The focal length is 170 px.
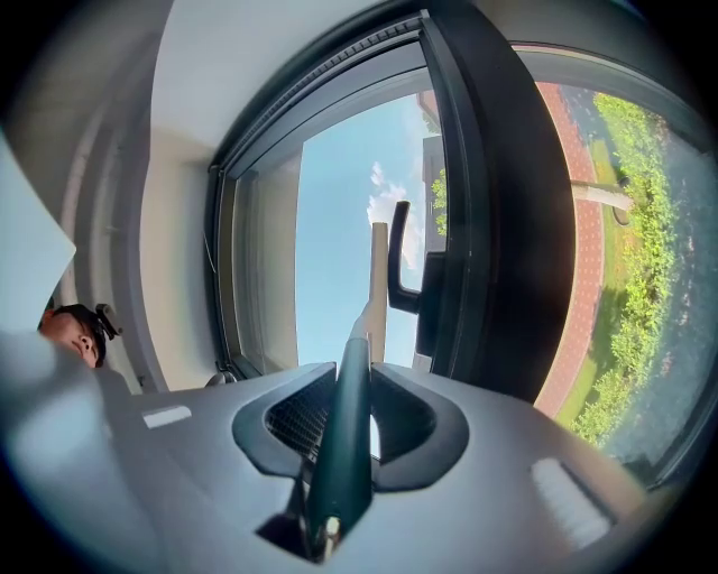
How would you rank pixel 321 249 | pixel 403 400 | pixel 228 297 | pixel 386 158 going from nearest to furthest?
1. pixel 403 400
2. pixel 386 158
3. pixel 321 249
4. pixel 228 297

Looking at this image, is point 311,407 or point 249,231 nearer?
point 311,407

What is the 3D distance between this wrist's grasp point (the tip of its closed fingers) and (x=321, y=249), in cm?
38.5

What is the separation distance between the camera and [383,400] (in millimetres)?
85

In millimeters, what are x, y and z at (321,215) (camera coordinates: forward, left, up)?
(436, 89, 183)

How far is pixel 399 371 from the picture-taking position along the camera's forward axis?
86 millimetres

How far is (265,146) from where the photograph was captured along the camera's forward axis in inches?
14.71

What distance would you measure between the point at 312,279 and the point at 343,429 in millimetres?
438

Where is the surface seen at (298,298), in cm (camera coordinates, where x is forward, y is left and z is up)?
(52.2, 17.4, -4.7)

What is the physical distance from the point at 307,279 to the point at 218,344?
489 millimetres

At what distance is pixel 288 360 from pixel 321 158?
2.253 feet

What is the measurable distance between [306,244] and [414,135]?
386mm

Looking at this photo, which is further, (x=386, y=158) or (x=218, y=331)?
(x=218, y=331)

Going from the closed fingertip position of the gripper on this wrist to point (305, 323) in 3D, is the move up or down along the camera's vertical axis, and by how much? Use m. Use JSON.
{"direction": "down", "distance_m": 0.073}

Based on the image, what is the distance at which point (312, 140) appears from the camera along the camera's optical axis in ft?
1.32

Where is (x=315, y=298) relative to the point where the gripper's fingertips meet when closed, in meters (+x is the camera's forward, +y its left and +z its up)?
(0.383, 0.106, 0.009)

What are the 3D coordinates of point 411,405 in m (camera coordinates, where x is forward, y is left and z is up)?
(0.065, -0.025, -0.055)

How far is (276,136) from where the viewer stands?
0.34 m

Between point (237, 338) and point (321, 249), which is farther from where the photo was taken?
point (237, 338)

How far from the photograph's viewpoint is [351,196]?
38.4 cm

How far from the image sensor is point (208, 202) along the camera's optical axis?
48.2cm

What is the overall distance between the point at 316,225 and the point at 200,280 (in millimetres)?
558

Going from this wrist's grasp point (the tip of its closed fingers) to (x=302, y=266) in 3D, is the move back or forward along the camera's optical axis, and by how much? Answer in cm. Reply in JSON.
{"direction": "forward", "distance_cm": 39.0}

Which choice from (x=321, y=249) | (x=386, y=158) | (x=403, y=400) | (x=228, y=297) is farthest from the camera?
(x=228, y=297)

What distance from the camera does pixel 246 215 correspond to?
617 mm

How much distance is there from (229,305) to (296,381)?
697 mm

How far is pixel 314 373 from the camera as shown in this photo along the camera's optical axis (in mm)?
87
